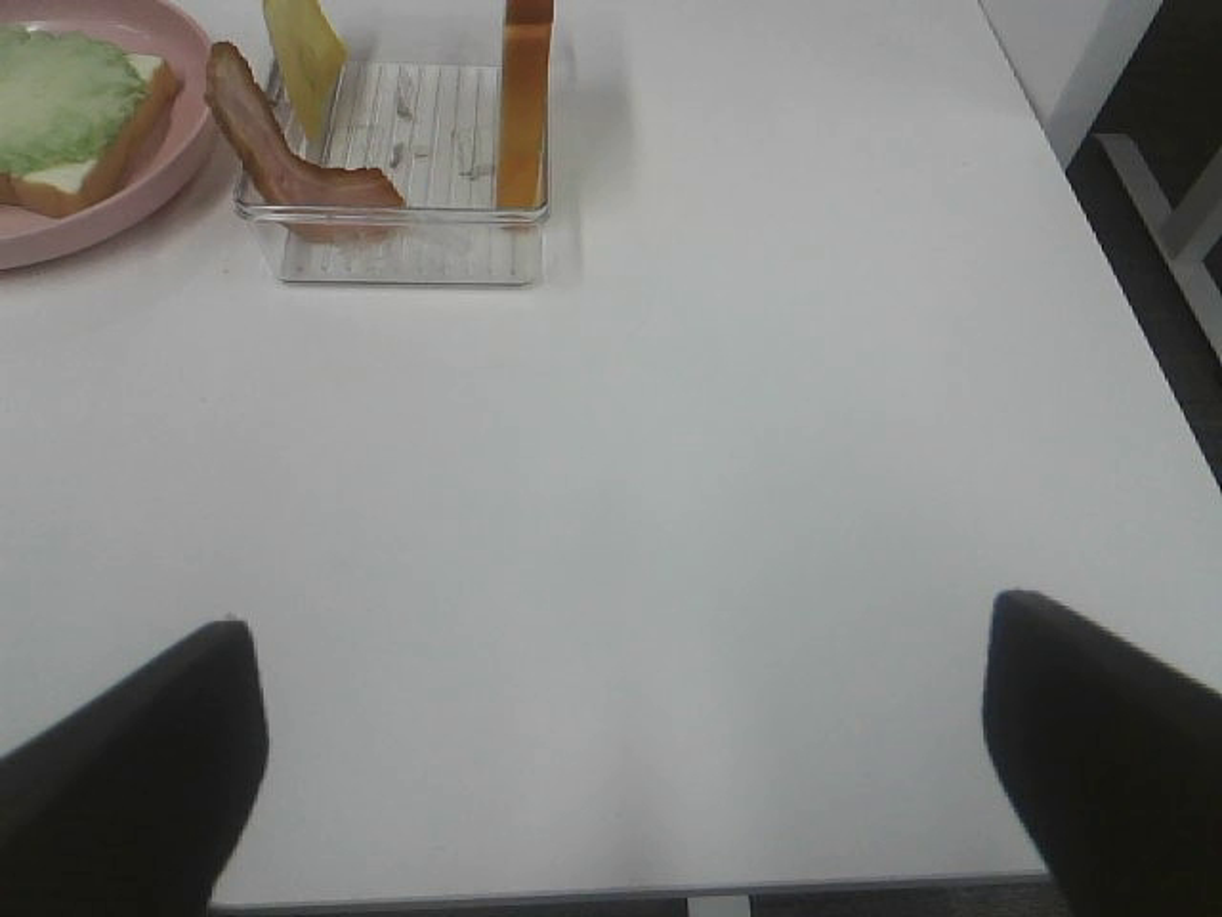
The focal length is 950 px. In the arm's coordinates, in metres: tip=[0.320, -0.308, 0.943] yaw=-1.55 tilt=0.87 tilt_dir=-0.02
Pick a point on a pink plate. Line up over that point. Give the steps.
Pink plate: pixel (62, 237)
Going straight down, the gripper lands at: (555, 846)
Gap right in the image ~ -0.221 m
Gap up in the image ~ 0.245 m
Image right, in the arm's axes = (cos(yaw), sin(yaw)) = (cos(-1.55), sin(-1.55)) = (0.021, -1.000)
Image up, in the arm's axes = (-sin(yaw), cos(yaw)) = (1.000, 0.021)
Move = gap right * image right + gap up * image up = -0.221 * (0.021, -1.000) + 0.245 * (1.000, 0.021) = (0.240, 0.226) m
New position = tip + move = (0.320, -0.308) + (0.240, 0.226) = (0.560, -0.082) m
Length of the move = sqrt(0.240**2 + 0.226**2) = 0.330 m
Lined up to begin with (within 0.02 m)? 0.330 >= 0.02, so no
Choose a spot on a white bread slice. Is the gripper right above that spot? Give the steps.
White bread slice: pixel (62, 190)
Going straight down, the gripper lands at: (555, 846)
Gap right in the image ~ -0.227 m
Gap up in the image ~ 0.271 m
Image right, in the arm's axes = (cos(yaw), sin(yaw)) = (cos(-1.55), sin(-1.55)) = (0.021, -1.000)
Image up, in the arm's axes = (-sin(yaw), cos(yaw)) = (1.000, 0.021)
Move = gap right * image right + gap up * image up = -0.227 * (0.021, -1.000) + 0.271 * (1.000, 0.021) = (0.266, 0.233) m
New position = tip + move = (0.320, -0.308) + (0.266, 0.233) = (0.586, -0.075) m
Length of the move = sqrt(0.266**2 + 0.233**2) = 0.354 m
Lined up (within 0.02 m)? 0.354 >= 0.02, so no
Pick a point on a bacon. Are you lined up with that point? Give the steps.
Bacon: pixel (287, 180)
Going straight down, the gripper lands at: (555, 846)
Gap right in the image ~ -0.127 m
Gap up in the image ~ 0.274 m
Image right, in the arm's axes = (cos(yaw), sin(yaw)) = (cos(-1.55), sin(-1.55)) = (0.021, -1.000)
Image up, in the arm's axes = (-sin(yaw), cos(yaw)) = (1.000, 0.021)
Move = gap right * image right + gap up * image up = -0.127 * (0.021, -1.000) + 0.274 * (1.000, 0.021) = (0.271, 0.133) m
New position = tip + move = (0.320, -0.308) + (0.271, 0.133) = (0.591, -0.175) m
Length of the move = sqrt(0.271**2 + 0.133**2) = 0.302 m
Lined up (within 0.02 m)? 0.302 >= 0.02, so no
